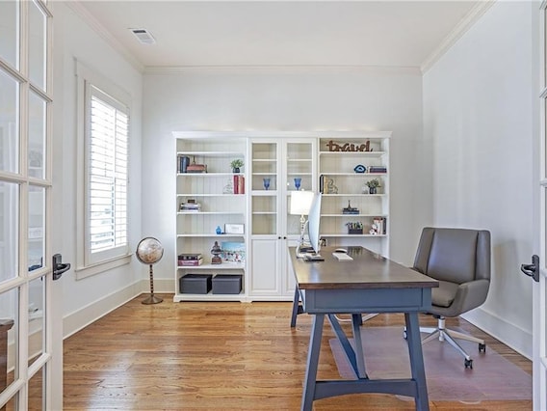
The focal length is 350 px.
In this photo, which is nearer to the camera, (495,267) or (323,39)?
(495,267)

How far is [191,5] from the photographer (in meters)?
3.32

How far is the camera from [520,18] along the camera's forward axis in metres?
2.71

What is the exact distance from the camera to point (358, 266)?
2.30 meters

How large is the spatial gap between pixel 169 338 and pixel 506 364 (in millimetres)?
2740

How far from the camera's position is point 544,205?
132cm

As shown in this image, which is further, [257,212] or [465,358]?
[257,212]

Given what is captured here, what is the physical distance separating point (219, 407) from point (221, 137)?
127 inches

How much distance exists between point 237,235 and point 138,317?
150 cm

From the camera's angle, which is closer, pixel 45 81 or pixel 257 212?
pixel 45 81

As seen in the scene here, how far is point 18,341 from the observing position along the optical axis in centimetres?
123

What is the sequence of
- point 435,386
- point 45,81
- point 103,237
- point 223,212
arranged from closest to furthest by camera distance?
point 45,81 < point 435,386 < point 103,237 < point 223,212

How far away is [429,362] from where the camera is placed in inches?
103

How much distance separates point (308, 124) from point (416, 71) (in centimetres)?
164

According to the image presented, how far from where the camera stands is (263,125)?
15.8 feet

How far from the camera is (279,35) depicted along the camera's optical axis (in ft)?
12.7

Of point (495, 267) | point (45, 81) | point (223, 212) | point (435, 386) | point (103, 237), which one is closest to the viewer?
point (45, 81)

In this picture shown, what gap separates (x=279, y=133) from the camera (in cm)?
444

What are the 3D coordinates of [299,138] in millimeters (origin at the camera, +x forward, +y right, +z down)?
(4471, 341, -855)

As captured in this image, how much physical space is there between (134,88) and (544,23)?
445 centimetres

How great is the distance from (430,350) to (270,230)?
94.7 inches

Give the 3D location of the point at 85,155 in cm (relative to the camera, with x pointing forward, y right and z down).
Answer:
(354, -186, -49)

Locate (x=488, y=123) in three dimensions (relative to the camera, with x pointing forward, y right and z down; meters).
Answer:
(3.18, 1.99, -0.76)
